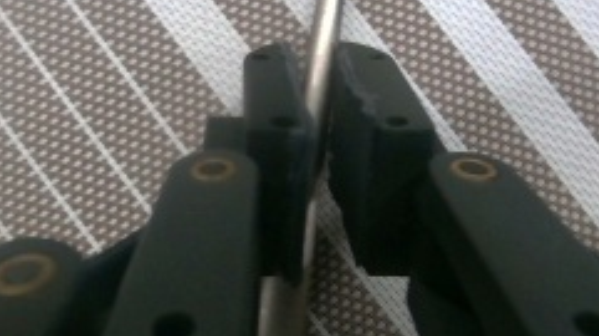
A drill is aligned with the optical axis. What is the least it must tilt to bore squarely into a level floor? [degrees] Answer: 5 deg.
